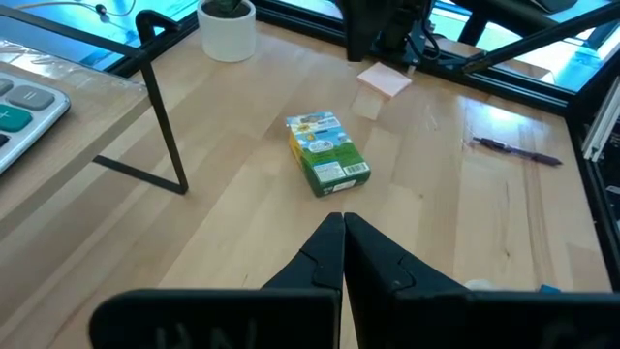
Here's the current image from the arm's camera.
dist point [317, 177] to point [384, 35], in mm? 375mm
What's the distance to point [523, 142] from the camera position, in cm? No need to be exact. 52cm
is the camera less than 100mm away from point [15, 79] no
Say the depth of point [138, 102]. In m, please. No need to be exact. 0.24m
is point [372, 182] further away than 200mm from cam yes
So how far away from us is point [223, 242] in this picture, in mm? 338mm
